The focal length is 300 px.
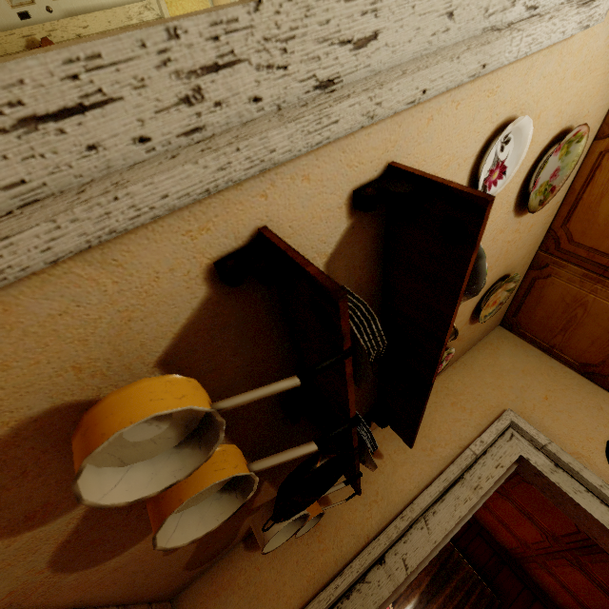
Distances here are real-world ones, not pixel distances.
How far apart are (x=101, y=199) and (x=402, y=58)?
25.5 inches

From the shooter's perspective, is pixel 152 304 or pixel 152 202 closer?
pixel 152 202

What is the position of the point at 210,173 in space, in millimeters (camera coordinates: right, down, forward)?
(-152, -212, 494)

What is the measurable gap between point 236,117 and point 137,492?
0.71 metres

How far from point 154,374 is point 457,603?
6.02 m

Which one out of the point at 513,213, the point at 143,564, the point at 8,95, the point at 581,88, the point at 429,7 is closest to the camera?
the point at 8,95

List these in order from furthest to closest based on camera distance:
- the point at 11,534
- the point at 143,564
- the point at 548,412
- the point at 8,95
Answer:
the point at 548,412 → the point at 143,564 → the point at 11,534 → the point at 8,95

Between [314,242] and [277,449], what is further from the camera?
[277,449]

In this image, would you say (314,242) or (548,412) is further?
(548,412)

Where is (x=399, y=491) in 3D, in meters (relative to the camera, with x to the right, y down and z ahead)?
(0.58, 1.15, 1.87)

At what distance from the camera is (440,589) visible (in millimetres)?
4504

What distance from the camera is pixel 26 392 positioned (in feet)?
1.91

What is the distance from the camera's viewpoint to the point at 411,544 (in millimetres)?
1693

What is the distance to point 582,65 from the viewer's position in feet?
3.49

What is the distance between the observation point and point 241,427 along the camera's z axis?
1.10m

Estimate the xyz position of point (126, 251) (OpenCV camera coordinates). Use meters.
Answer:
(-0.32, -0.09, 0.54)

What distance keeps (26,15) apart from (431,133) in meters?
4.38

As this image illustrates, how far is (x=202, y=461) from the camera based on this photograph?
2.07 ft

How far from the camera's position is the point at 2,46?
294cm

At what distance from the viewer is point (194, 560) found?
1564mm

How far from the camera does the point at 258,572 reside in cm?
172

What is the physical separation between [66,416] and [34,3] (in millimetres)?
4429

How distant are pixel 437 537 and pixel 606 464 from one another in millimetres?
1111
